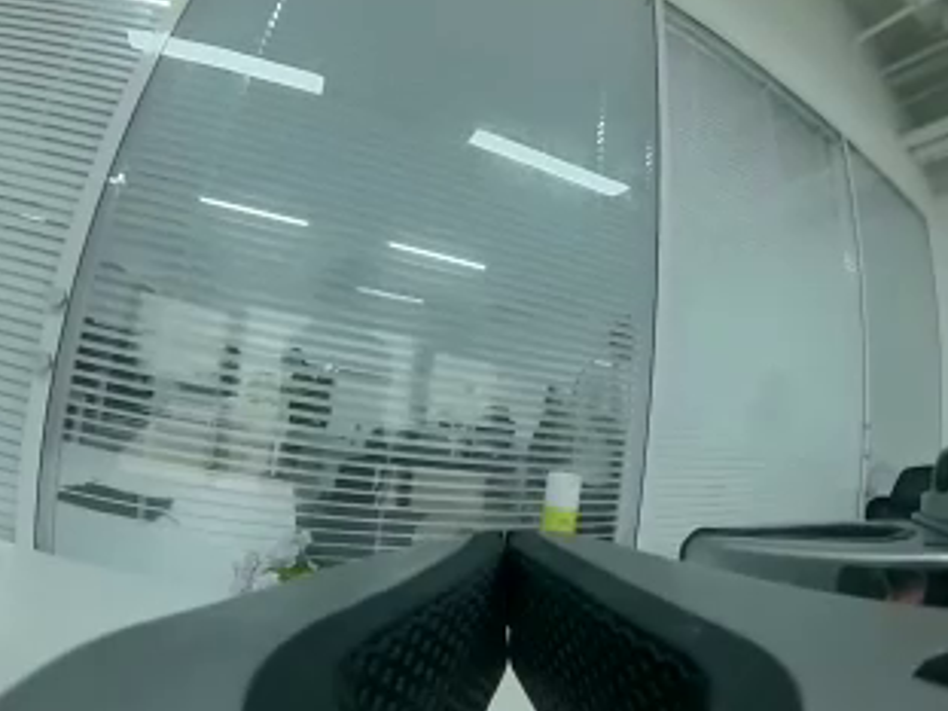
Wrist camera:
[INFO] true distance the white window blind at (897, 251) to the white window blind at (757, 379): 1.395 m
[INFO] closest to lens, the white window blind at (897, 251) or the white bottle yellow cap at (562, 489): The white bottle yellow cap
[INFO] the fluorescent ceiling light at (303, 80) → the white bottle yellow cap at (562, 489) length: 0.827 m
